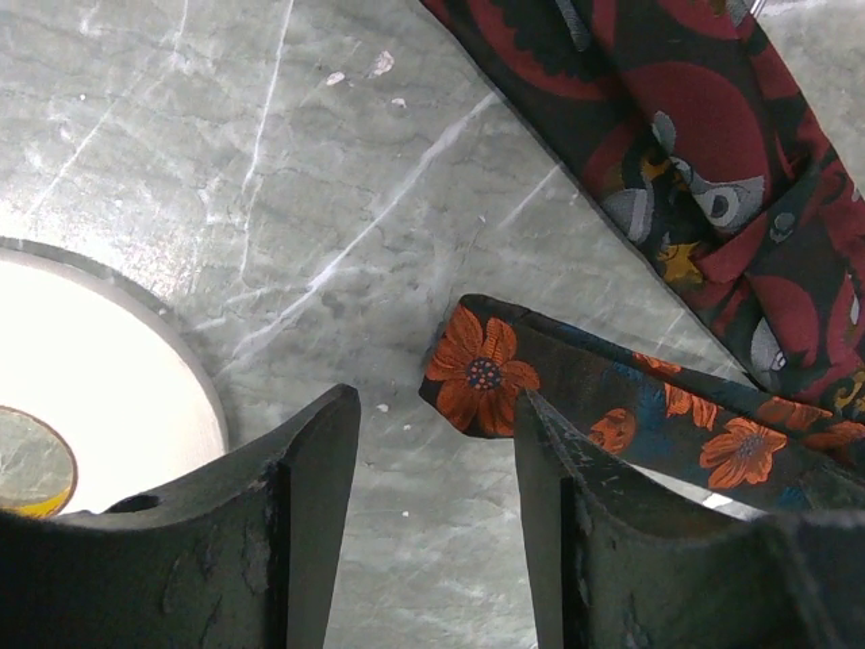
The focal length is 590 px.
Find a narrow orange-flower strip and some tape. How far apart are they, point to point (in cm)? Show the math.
Narrow orange-flower strip: pixel (477, 368), depth ≈ 16.4 cm
Tape: pixel (19, 337), depth ≈ 14.9 cm
Offset across the image ≈ 11.9 cm
Depth offset = 16.4 - 14.9 = 1.5 cm
Straight-line distance = sqrt(offset across the image^2 + depth offset^2) = sqrt(11.9^2 + 1.5^2) = 12.0 cm
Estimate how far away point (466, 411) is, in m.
0.167
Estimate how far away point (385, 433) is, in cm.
19.4
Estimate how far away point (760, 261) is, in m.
0.184
